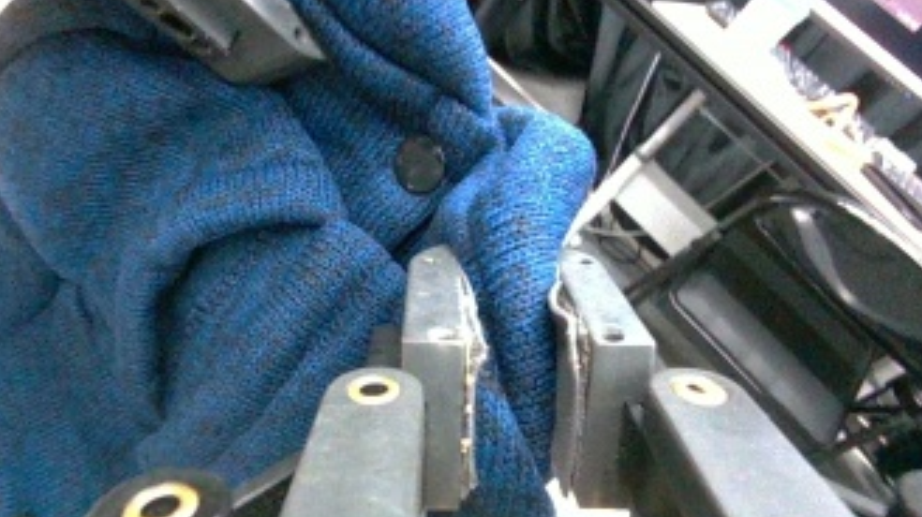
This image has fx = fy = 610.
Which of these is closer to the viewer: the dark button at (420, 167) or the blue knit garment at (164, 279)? blue knit garment
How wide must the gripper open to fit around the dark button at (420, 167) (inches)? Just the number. 0.4
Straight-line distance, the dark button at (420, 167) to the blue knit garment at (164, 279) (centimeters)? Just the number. 5.7
